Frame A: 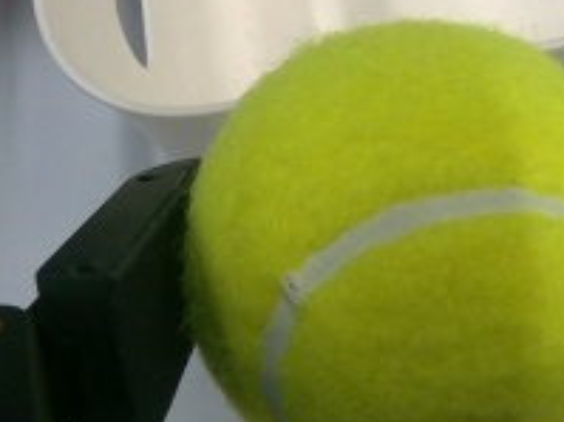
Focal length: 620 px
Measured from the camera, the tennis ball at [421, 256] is 6.8 cm away.
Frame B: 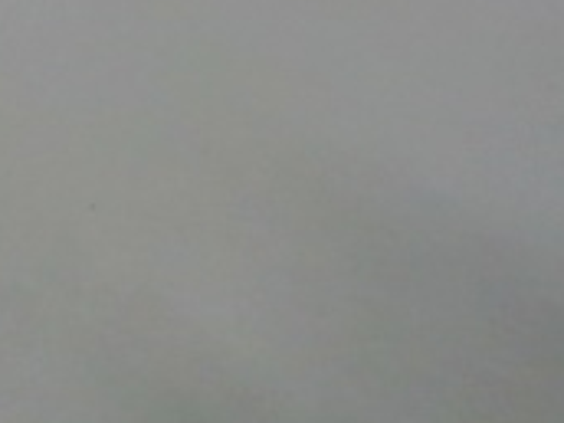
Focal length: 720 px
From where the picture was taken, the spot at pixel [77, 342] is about 15.9 cm away.
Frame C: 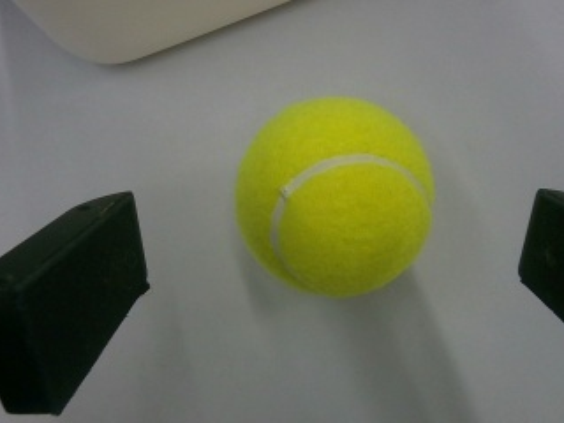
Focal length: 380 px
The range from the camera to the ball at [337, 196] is 10.2 cm.
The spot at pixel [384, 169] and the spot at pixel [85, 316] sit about 7.8 cm from each other.
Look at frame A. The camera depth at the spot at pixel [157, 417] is 8.3 cm.
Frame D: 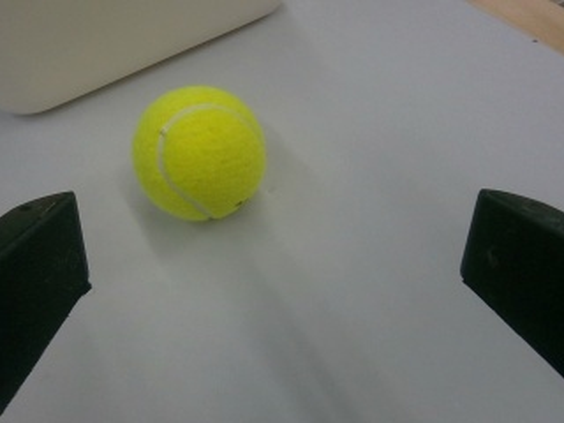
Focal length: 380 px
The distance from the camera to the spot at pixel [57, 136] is 23.6 cm.
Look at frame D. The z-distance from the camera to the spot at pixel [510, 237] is 8.2 cm.
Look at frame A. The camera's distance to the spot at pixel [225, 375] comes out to 8.3 cm.
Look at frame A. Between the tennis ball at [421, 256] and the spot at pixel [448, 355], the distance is 1.2 cm.
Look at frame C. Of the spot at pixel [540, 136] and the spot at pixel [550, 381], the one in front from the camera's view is the spot at pixel [550, 381].
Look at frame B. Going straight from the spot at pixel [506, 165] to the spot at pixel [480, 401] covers 7.1 cm.
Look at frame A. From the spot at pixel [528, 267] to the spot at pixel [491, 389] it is 1.5 cm.
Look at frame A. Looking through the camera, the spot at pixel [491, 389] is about 6.8 cm away.
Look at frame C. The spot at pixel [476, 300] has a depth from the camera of 14.9 cm.
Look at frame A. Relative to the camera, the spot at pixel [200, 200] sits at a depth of 8.7 cm.
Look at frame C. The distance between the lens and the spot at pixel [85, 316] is 7.0 cm.
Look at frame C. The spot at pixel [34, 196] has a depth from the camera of 18.3 cm.
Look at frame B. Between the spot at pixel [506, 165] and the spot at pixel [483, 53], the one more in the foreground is the spot at pixel [506, 165].
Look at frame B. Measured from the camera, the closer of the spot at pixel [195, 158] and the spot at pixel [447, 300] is the spot at pixel [447, 300].
